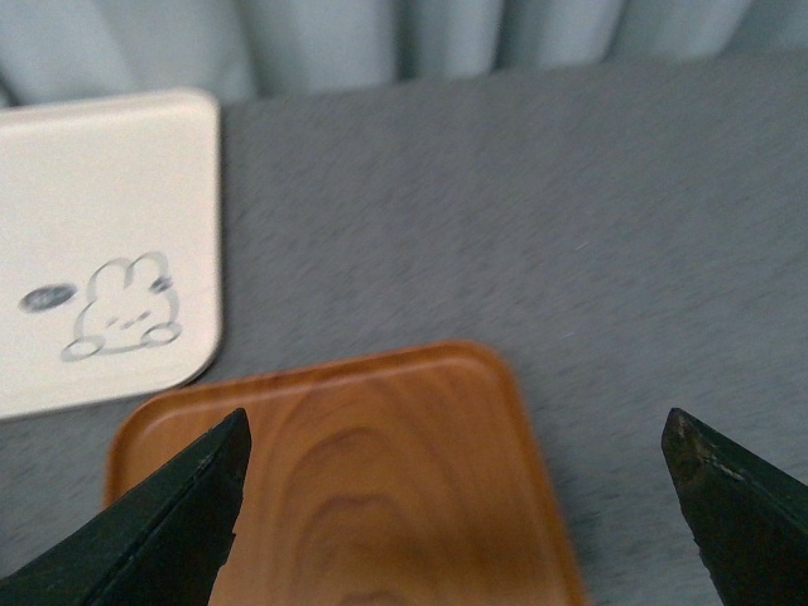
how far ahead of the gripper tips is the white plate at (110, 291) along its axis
Looks like 21.4 centimetres.

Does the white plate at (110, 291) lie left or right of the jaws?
Left, judging by the image.

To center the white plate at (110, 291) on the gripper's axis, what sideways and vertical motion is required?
It's 20.2 centimetres to the left and 8.5 centimetres down.

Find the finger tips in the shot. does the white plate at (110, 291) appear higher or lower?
The white plate at (110, 291) is higher in the shot.

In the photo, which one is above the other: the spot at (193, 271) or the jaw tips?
In the photo, the spot at (193, 271) is above the jaw tips.

